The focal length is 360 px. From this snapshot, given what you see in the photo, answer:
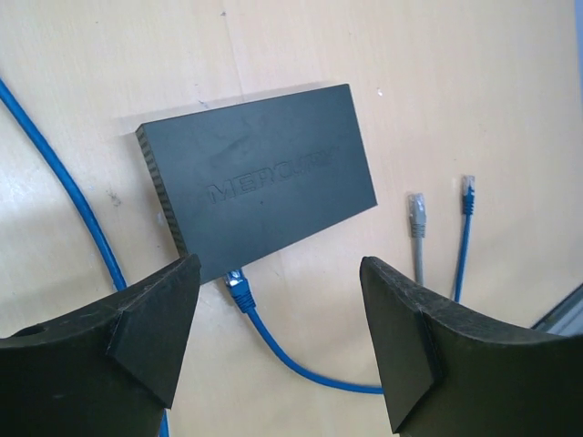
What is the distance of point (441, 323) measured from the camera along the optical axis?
0.252ft

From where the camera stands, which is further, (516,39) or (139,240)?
(516,39)

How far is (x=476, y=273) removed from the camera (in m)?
0.415

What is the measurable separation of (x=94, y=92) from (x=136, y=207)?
6.9cm

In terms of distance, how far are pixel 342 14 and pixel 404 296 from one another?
284 mm

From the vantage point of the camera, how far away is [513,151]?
0.454 m

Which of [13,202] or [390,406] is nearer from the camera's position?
[390,406]

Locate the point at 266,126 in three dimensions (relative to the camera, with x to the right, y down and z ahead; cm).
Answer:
(-1.8, -6.5, 23.6)

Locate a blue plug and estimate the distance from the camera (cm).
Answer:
(239,288), 23.6 cm

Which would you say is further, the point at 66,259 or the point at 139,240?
the point at 139,240

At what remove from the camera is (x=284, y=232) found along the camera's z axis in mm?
245

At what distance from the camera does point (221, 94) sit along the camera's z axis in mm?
244

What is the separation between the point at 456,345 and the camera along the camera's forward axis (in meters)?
0.065

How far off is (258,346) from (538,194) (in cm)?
45.6

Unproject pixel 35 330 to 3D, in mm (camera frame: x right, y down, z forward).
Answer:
(-55, 23, 76)

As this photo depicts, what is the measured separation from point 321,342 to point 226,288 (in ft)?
0.333

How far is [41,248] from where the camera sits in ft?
0.627

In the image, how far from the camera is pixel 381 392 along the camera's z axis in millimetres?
326
